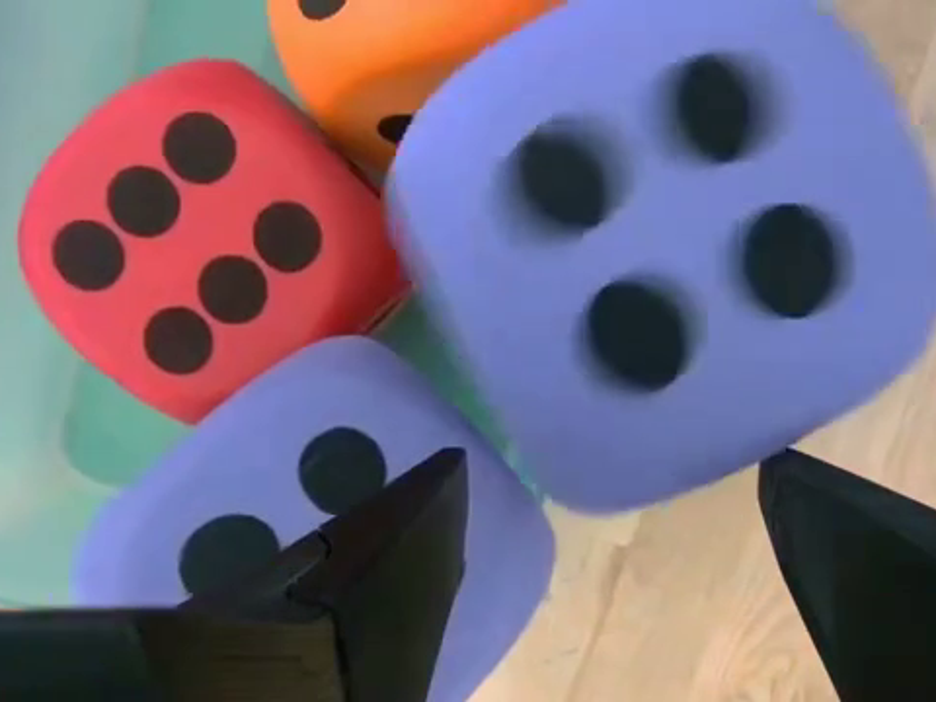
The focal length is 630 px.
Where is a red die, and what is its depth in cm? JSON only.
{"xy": [192, 233], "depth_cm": 15.2}
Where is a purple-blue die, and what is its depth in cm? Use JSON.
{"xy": [299, 509], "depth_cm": 12.1}
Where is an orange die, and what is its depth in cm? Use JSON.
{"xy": [377, 57], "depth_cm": 14.2}
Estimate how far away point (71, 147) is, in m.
0.15
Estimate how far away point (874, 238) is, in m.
0.09
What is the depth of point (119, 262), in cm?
15.3
